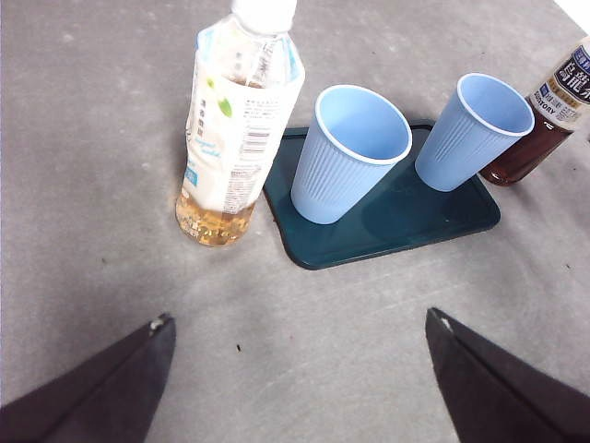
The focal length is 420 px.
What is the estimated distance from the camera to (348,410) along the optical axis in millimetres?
317

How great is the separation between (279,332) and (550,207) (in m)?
0.40

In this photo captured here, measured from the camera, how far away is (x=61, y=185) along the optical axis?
0.34m

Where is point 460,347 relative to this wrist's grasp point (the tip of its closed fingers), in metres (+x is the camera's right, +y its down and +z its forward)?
(0.036, 0.000, -0.025)

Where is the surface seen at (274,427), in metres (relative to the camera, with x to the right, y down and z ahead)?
(-0.019, 0.144, 0.295)

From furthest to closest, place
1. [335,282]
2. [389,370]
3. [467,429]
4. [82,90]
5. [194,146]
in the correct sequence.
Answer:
[82,90] > [335,282] > [389,370] > [194,146] > [467,429]

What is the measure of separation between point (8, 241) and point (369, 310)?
0.29 metres

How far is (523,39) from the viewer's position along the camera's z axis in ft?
2.50

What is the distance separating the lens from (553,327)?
42.3cm

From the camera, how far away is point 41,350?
277 millimetres

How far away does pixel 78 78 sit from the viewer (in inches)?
15.95

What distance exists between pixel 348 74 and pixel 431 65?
0.16 m

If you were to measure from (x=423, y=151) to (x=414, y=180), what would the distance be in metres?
0.03

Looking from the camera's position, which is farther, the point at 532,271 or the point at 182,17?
the point at 182,17

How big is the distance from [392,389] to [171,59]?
0.40 meters

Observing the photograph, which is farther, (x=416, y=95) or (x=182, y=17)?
(x=416, y=95)

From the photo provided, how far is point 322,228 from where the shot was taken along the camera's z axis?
393 mm

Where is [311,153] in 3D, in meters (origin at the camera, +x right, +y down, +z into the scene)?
(0.007, -0.055, 0.337)

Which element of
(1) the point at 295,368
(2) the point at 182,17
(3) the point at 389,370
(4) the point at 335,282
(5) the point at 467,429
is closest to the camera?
(5) the point at 467,429

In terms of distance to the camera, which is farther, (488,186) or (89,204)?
(488,186)

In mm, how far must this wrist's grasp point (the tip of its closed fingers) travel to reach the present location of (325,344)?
228

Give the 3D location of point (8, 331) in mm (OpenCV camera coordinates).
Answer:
(-193, 72, 277)

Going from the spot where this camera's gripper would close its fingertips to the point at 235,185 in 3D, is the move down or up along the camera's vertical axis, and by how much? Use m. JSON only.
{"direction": "up", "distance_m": 0.054}

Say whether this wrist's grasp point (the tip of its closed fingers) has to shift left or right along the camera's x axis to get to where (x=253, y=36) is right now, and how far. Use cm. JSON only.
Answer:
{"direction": "left", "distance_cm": 2.6}

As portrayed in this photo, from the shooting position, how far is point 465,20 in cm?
73.0

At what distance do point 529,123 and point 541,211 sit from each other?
0.513ft

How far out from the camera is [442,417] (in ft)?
1.10
